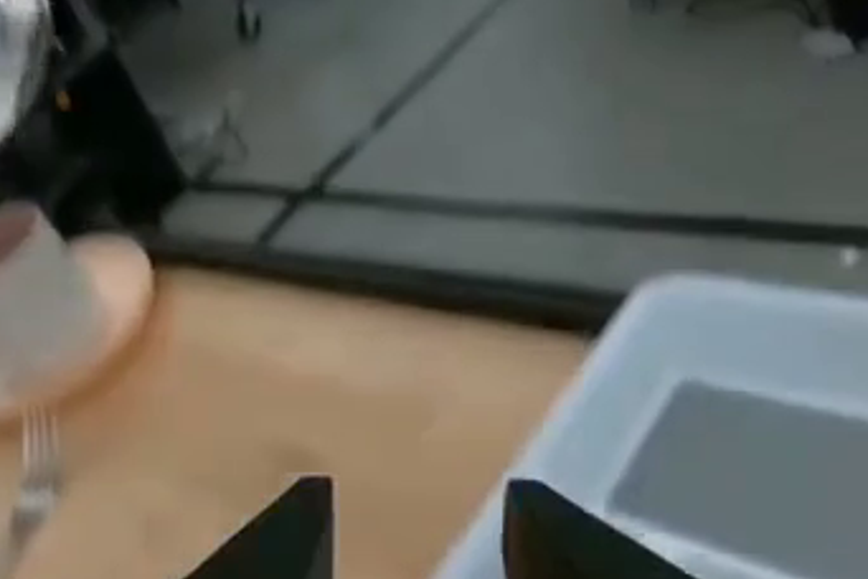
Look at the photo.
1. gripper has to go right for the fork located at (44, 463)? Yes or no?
No.
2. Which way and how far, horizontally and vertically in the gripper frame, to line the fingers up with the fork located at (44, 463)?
Left by 19.7 centimeters and down by 17.8 centimeters.
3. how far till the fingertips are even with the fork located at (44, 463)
35.6 centimeters.
